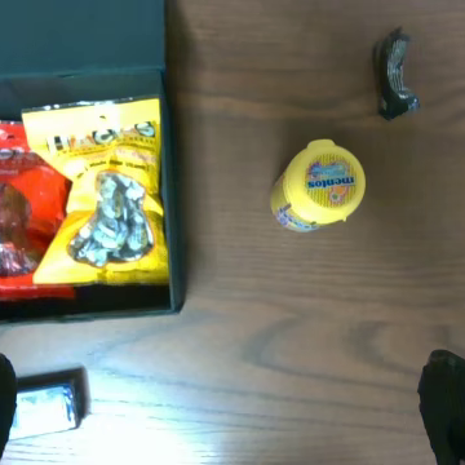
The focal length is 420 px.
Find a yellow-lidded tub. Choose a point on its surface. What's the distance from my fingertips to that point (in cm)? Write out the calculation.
Where the fingertips would meet: pixel (213, 384), depth ≈ 9.5 cm
Yellow-lidded tub: pixel (317, 194), depth ≈ 29.0 cm
Forward = object depth - fingertip depth = 29.0 - 9.5 = 19.5 cm
Right of the fingertips ≈ 7.1 cm
Down from the fingertips ≈ -6.0 cm
Distance = √(forward² + right² + down²) = √(19.5² + 7.1² + (-6.0)²) = 21.6 cm
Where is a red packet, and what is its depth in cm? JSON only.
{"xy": [7, 187], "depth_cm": 32.4}
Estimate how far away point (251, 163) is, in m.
0.387
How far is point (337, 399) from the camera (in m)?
0.364
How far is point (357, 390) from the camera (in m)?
0.365
